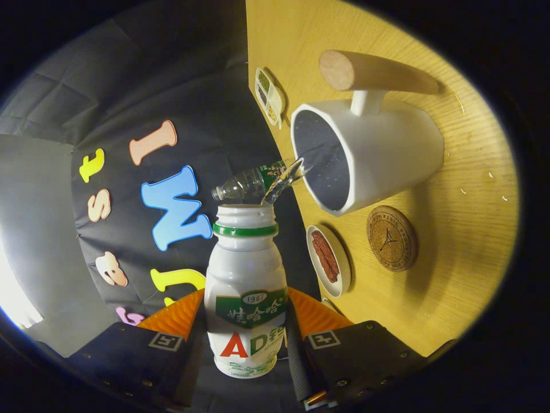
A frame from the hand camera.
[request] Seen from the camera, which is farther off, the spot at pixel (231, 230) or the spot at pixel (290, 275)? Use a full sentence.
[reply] Of the spot at pixel (231, 230) and the spot at pixel (290, 275), the more distant from the viewpoint is the spot at pixel (290, 275).
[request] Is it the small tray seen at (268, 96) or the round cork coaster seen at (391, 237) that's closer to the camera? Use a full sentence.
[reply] From the camera's viewpoint, the closer of the small tray seen at (268, 96) and the round cork coaster seen at (391, 237) is the round cork coaster.
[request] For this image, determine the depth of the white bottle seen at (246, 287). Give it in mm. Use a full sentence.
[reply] The distance from the camera to the white bottle seen at (246, 287) is 92 mm.
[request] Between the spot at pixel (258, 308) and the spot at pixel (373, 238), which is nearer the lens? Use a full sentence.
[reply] Depth-wise, of the spot at pixel (373, 238) and the spot at pixel (258, 308), the nearer is the spot at pixel (258, 308).
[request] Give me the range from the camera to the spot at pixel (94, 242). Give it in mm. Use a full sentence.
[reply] The picture puts the spot at pixel (94, 242) at a depth of 699 mm.
